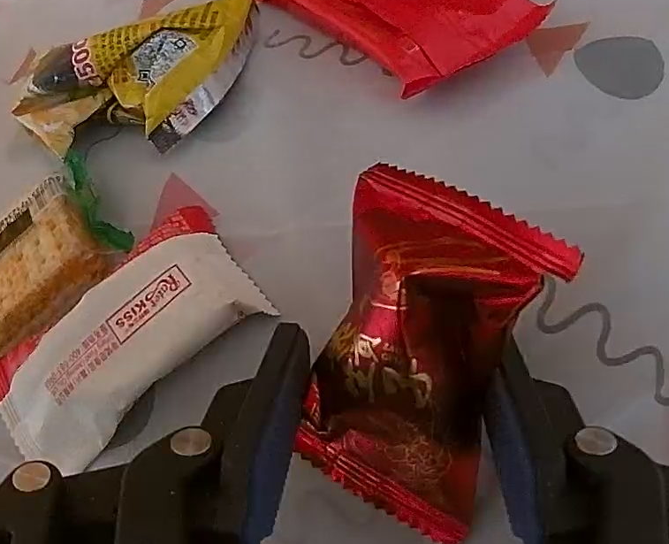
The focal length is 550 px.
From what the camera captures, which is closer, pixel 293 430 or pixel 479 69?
pixel 293 430

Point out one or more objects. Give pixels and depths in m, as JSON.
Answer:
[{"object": "white Rose Kiss packet", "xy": [129, 356], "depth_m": 0.129}, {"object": "dark red candy packet", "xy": [421, 347], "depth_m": 0.098}, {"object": "yellow packet", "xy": [147, 72], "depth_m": 0.170}, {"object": "flat red packet", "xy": [412, 11], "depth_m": 0.165}]

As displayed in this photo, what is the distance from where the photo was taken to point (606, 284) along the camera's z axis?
118 millimetres

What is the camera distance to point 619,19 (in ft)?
0.51

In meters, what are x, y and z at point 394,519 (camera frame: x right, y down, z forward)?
(0.012, 0.054, 0.108)

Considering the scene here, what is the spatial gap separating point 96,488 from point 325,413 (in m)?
0.05

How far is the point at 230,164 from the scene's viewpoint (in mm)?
169

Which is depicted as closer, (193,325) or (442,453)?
(442,453)

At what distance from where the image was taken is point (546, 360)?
4.53 inches

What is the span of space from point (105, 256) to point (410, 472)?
103 millimetres

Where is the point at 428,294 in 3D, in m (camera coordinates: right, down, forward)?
(0.017, 0.004, 0.097)

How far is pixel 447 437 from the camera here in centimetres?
10.0

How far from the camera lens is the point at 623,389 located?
0.349ft

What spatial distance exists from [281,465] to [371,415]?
2.2 centimetres

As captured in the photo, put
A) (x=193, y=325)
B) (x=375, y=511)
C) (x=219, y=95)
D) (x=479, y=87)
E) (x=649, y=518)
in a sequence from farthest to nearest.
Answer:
(x=219, y=95), (x=479, y=87), (x=193, y=325), (x=375, y=511), (x=649, y=518)

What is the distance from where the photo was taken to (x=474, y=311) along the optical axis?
0.311ft

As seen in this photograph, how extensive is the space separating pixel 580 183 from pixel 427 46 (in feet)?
0.21

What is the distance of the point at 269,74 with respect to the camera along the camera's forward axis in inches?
7.29
